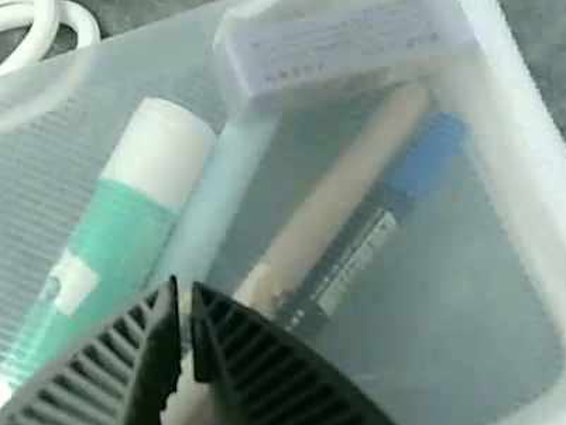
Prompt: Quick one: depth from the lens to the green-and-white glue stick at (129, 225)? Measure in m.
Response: ~0.140 metres

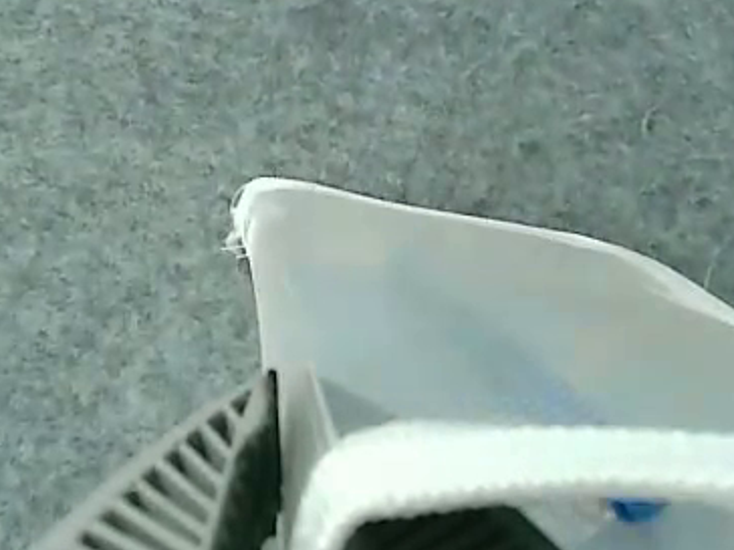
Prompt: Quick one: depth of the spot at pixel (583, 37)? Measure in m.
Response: ~0.362 metres

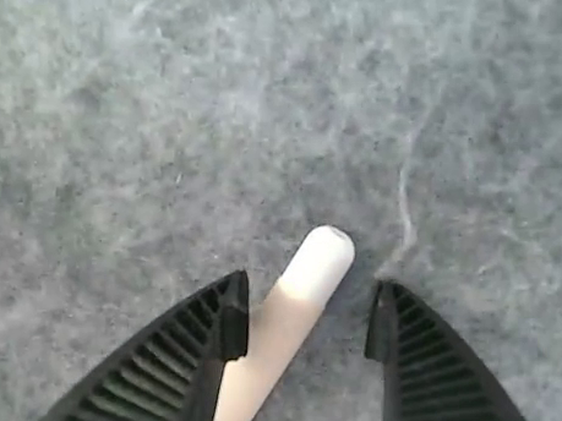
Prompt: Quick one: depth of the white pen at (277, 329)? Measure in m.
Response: ~0.136 metres

